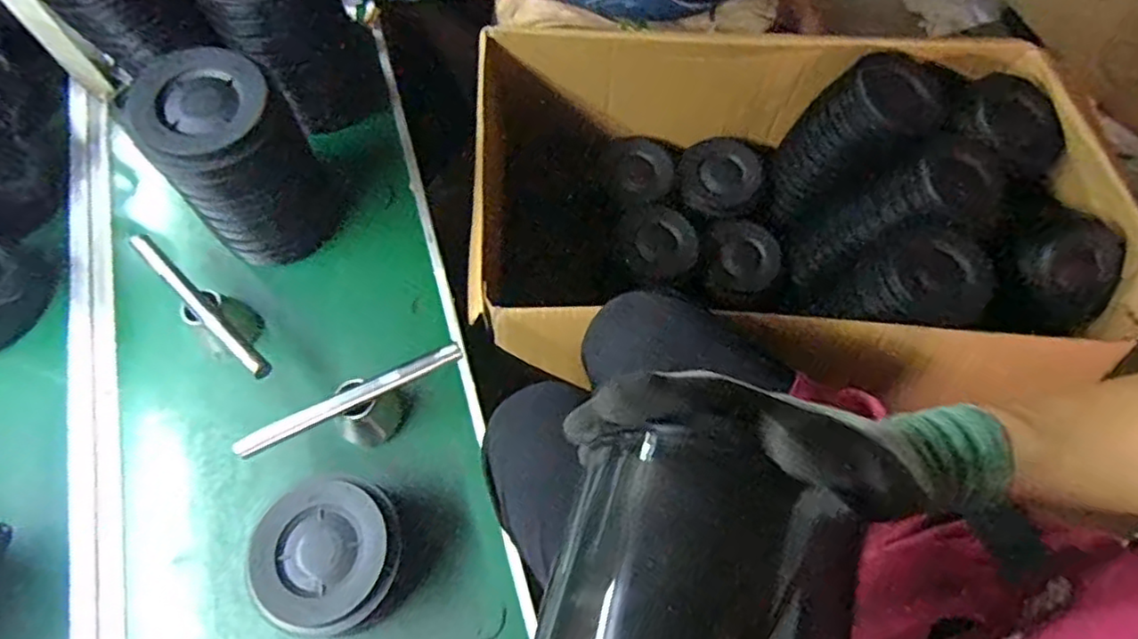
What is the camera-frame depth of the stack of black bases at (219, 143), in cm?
64.1
